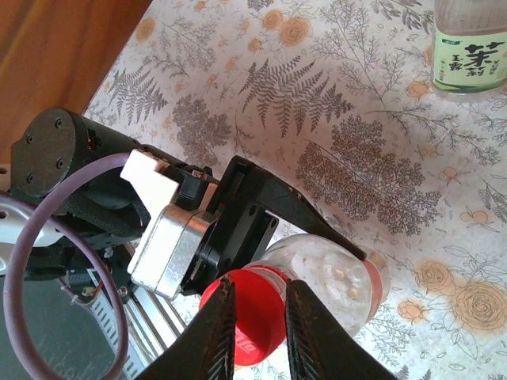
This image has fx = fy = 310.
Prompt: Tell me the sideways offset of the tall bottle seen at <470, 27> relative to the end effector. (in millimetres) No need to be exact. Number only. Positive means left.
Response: -132

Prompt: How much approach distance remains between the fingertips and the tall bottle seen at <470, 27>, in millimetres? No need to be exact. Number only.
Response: 146

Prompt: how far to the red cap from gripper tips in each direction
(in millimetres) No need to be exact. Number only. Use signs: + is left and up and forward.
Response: +0, -6, +2

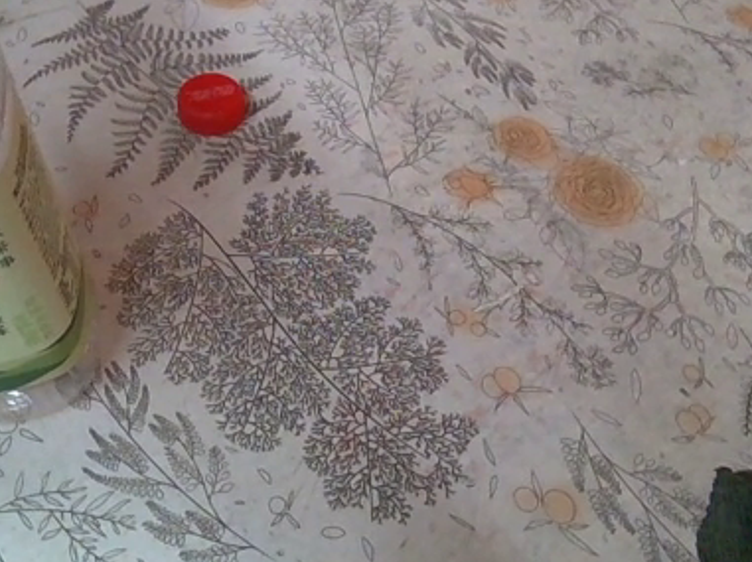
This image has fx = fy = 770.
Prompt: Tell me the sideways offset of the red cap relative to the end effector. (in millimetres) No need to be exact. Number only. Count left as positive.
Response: +53

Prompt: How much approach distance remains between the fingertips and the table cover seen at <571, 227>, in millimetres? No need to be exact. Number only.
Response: 222

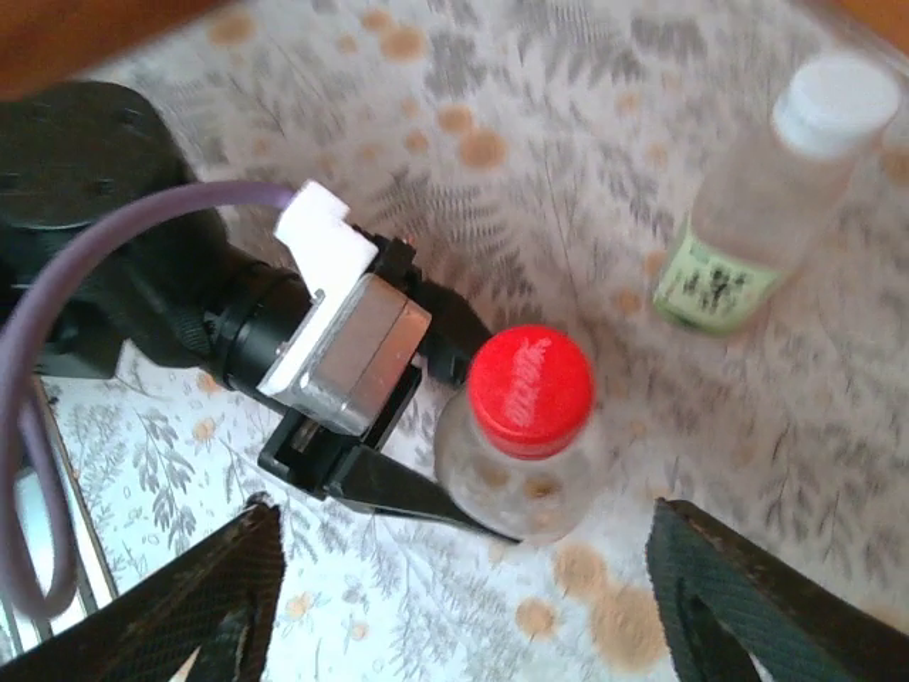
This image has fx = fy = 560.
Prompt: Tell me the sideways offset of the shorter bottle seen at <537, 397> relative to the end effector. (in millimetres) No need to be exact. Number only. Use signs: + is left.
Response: -16

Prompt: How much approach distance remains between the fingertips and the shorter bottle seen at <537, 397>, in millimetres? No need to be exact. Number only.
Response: 32

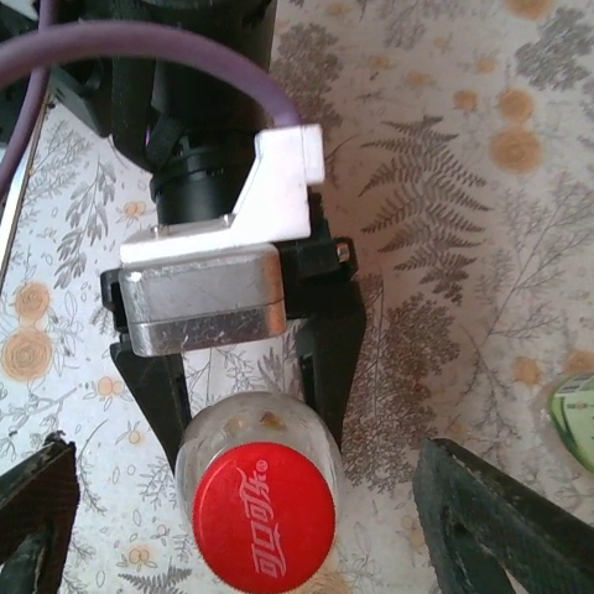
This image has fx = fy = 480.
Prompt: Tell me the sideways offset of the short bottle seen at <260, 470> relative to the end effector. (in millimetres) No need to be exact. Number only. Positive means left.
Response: -3

